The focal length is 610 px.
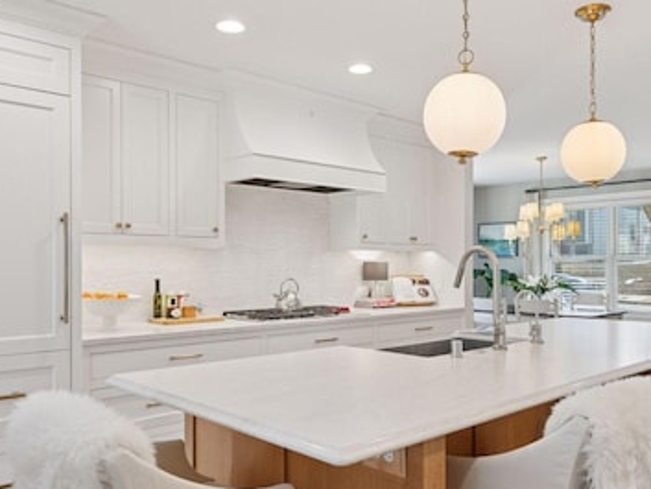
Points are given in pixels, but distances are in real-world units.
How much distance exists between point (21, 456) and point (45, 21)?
7.41ft

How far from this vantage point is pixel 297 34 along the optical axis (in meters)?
3.13

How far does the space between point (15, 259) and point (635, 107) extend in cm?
417

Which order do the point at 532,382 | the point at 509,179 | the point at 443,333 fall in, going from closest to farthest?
the point at 532,382, the point at 443,333, the point at 509,179

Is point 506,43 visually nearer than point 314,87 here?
Yes

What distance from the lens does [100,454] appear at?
3.59 feet

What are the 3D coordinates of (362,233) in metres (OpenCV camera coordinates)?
(0.28, -0.08, 4.54)

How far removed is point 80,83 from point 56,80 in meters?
0.11

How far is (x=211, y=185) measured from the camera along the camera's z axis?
3780 mm

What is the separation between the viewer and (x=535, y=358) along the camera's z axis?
6.74 ft

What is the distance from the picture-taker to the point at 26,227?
279cm

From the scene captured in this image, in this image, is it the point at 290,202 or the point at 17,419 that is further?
the point at 290,202

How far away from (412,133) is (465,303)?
1.45m

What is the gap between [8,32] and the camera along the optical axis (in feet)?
9.13

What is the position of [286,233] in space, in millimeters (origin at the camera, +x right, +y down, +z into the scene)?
(-270, -75, 4477)

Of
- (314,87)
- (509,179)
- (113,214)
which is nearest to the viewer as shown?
(113,214)

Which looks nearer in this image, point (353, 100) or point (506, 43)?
point (506, 43)

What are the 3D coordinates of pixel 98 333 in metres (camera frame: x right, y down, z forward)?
(-1.16, 0.46, 3.23)

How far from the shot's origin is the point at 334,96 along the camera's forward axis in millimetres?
4185

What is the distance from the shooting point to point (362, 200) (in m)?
4.55

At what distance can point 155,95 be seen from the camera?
3.56 m

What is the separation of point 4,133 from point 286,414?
2.08m

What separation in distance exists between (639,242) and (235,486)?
6794 mm
